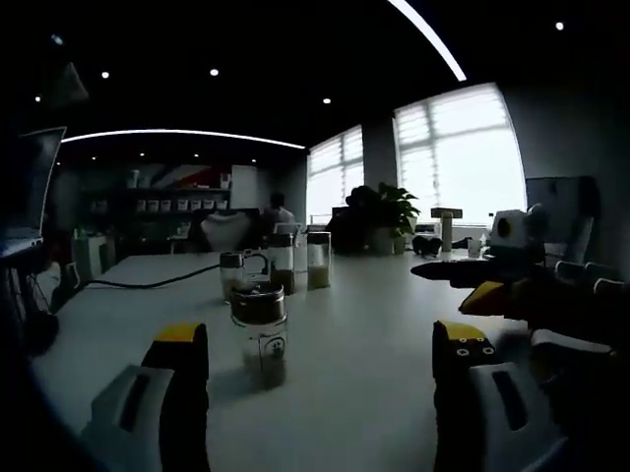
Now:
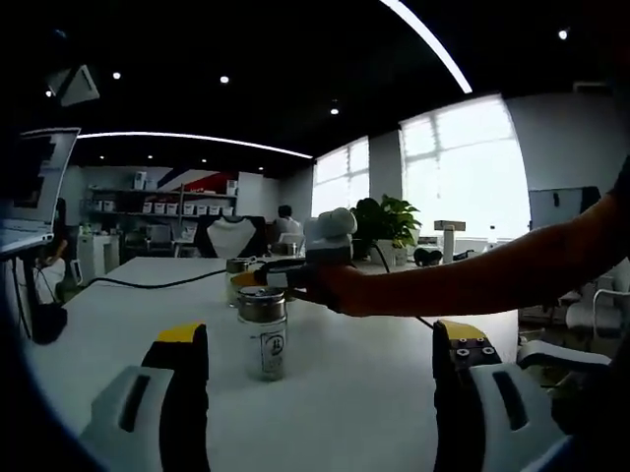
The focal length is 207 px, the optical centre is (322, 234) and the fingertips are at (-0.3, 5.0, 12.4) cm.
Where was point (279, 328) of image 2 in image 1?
[279, 330]
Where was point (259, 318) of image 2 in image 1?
[257, 319]
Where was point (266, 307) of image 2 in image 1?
[265, 306]
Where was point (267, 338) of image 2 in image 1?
[266, 341]
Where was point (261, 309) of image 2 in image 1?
[259, 308]
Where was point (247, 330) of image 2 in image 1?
[245, 332]
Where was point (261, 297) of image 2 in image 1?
[258, 295]
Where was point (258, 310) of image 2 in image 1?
[255, 310]
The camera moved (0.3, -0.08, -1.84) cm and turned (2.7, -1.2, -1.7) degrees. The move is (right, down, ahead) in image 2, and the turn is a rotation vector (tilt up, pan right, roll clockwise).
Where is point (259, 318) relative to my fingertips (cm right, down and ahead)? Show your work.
Same point in image 1: (257, 319)
Lens distortion: small
Corrected for the turn = (257, 319) rotated by (-2.7, 1.2, 1.7) degrees = (258, 328)
Shift in y = 328 - 318 = 10 px
Pixels from centre = 328 - 234 = 94 px
Depth = (focal length * move down - pixels from centre * move ahead) / shift = (207 * (-0.08) - 94 * (-1.84)) / 10 = (-16.56 - (-172.96)) / 10 = 156.4 / 10 = 15.6 cm
Right of the camera: about -5.2 cm
Down from the camera: about 6.9 cm
Offset = (right, down, depth) - fingertips = (-5.2, 6.9, 15.6) - (-0.3, 5.0, 12.4) = (-4.9, 1.9, 3.2) cm
Is that point where the fingertips would close? no
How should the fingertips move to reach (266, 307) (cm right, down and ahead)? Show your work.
Same point in image 1: (265, 306)
Lens distortion: small
Corrected for the turn = (265, 306) rotated by (-2.7, 1.2, 1.7) degrees = (266, 315)
Shift in y = 315 - 307 = 8 px, too small to triangulate
Depth: about 15.9 cm
Right of the camera: about -4.6 cm
Down from the camera: about 6.0 cm
Offset = (right, down, depth) - fingertips = (-4.6, 6.0, 15.9) - (-0.3, 5.0, 12.4) = (-4.3, 1.0, 3.5) cm
Is that point where the fingertips would close? no
